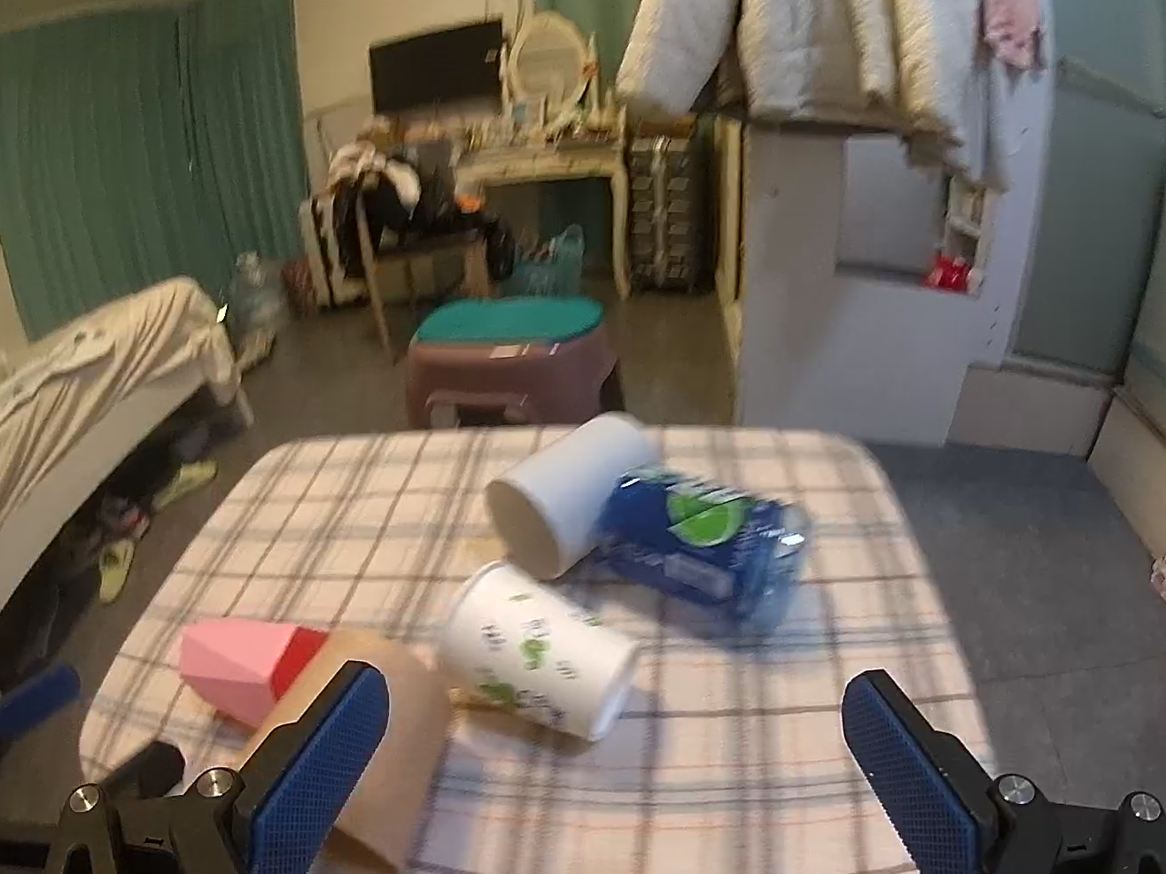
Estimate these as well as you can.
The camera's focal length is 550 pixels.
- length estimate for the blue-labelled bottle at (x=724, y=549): 11.4 centimetres
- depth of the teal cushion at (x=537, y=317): 84.6 centimetres
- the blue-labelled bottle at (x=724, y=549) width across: 6.6 centimetres
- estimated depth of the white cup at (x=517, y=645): 23.6 centimetres
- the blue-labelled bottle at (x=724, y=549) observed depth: 27.7 centimetres
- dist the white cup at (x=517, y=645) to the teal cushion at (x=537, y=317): 72.0 centimetres
